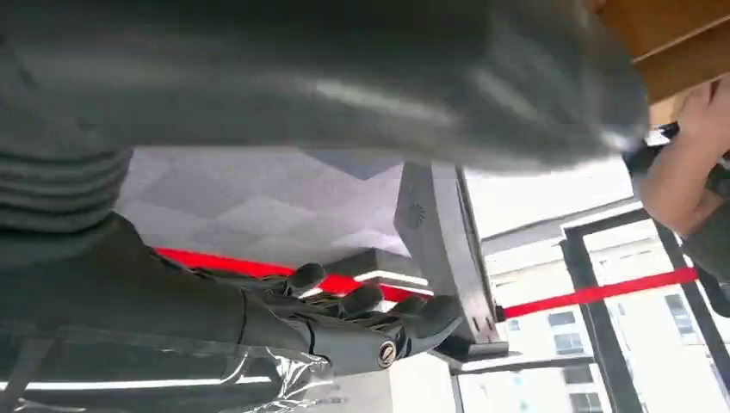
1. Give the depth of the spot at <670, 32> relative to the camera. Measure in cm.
21.2
